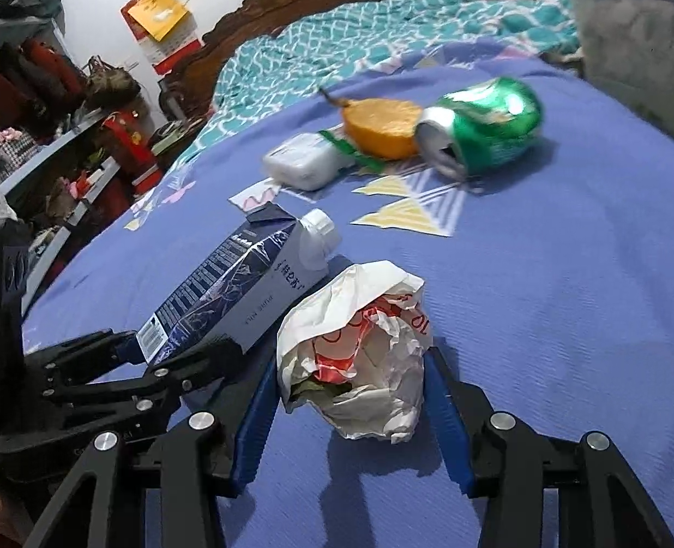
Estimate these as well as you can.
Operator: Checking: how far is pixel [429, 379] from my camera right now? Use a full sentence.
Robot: The depth of pixel [429, 379] is 0.103m.
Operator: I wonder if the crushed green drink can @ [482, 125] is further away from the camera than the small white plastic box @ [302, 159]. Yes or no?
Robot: no
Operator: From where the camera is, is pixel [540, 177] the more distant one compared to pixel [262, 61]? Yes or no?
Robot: no
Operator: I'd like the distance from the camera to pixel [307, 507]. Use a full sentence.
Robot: The depth of pixel [307, 507] is 0.119m.
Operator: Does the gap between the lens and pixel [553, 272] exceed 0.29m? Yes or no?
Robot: no
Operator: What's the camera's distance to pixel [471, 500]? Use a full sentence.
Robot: The camera is separated from pixel [471, 500] by 0.097m.
